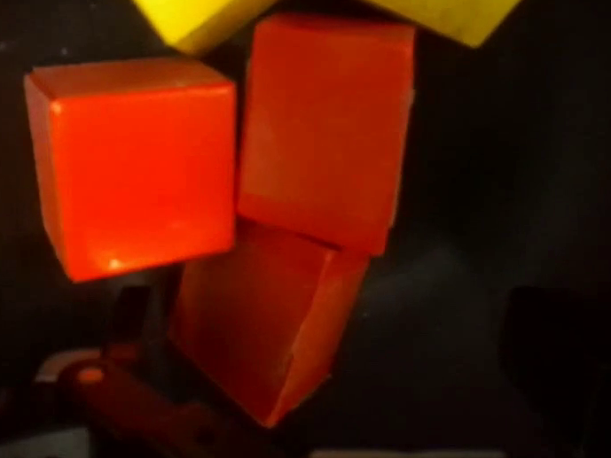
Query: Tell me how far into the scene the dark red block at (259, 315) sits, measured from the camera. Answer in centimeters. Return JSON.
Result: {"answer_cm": 14.2}
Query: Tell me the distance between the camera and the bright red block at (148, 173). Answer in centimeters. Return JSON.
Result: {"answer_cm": 12.0}
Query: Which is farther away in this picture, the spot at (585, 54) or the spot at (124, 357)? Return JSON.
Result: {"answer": "spot at (585, 54)"}
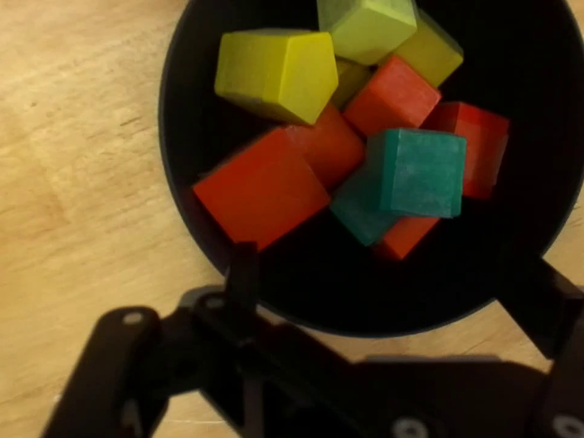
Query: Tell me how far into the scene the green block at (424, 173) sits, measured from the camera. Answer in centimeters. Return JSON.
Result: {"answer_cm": 17.4}
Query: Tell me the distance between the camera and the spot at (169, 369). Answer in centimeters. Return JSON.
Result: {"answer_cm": 11.1}
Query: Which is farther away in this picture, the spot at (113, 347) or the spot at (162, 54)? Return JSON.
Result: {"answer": "spot at (162, 54)"}
